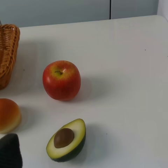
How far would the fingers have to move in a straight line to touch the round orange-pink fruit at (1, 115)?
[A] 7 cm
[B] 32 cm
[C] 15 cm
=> B
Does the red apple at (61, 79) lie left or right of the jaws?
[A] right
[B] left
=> B
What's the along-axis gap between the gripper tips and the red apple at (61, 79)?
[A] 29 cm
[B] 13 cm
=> A
